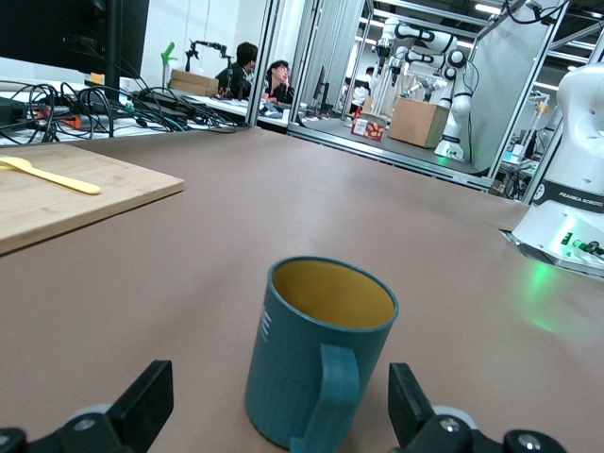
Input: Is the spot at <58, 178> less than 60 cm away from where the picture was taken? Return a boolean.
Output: true
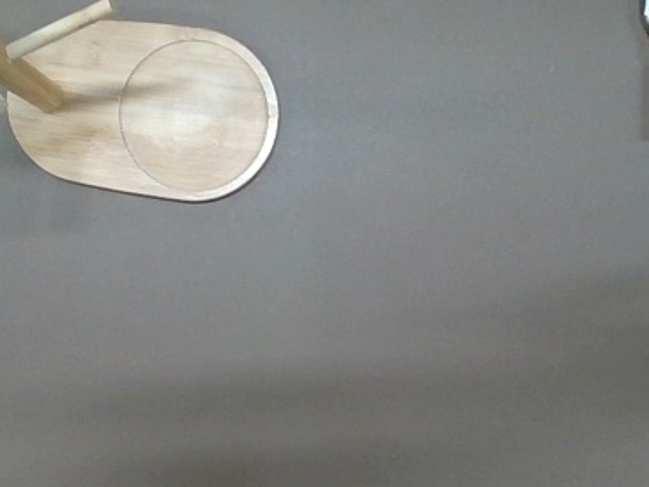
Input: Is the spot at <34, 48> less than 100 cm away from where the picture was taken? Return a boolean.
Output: true
